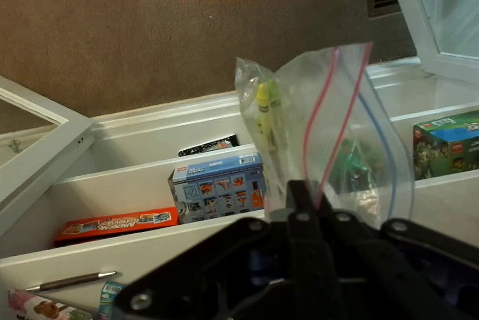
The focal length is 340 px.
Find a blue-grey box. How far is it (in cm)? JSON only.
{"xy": [219, 190], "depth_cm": 72.6}
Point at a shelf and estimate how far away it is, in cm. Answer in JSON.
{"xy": [103, 196], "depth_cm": 78.7}
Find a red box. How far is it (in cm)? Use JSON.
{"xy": [120, 225], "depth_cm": 76.2}
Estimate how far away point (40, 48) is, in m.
1.04
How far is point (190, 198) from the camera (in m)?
0.73
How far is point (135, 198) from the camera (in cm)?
79.5
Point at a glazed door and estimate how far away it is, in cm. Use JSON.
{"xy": [18, 180], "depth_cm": 64.3}
